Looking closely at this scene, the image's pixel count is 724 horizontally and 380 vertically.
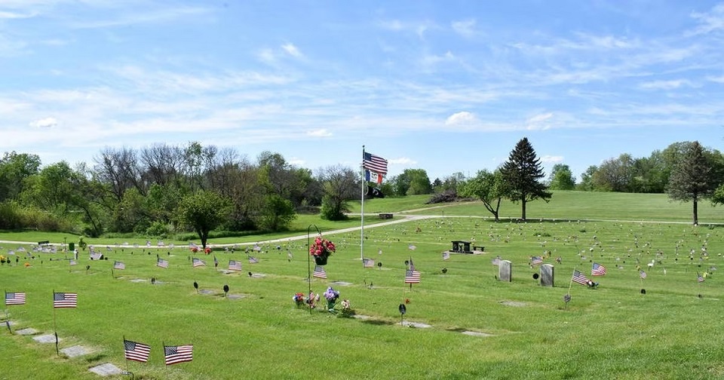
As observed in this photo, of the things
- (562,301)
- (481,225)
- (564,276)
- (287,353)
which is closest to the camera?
(287,353)

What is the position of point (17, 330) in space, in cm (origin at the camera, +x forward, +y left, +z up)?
(1410, 943, -385)

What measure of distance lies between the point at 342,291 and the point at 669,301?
10334 mm

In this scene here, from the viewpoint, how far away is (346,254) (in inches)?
1448

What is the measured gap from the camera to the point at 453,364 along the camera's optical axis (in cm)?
989

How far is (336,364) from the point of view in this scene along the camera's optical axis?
33.6 ft

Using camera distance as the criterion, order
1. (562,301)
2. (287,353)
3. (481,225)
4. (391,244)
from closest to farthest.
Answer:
1. (287,353)
2. (562,301)
3. (391,244)
4. (481,225)

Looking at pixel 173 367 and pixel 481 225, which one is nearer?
pixel 173 367

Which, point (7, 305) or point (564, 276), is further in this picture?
point (564, 276)

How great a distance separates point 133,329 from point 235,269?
8.35m

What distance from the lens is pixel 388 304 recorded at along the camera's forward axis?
616 inches

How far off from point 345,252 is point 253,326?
83.4 feet

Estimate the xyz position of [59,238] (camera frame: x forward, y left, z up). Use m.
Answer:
(55.97, 32.90, -5.29)

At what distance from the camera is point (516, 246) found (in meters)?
42.0

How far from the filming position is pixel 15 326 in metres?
14.5

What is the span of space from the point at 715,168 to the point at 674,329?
65596 millimetres

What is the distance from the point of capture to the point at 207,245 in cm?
4722

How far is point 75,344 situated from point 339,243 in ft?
114

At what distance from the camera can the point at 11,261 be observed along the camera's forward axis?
31.4 metres

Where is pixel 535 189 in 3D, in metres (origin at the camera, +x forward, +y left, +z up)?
(76.06, -25.56, 0.06)

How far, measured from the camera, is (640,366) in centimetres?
868

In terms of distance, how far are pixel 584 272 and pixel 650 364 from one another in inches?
722

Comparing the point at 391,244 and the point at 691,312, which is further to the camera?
the point at 391,244
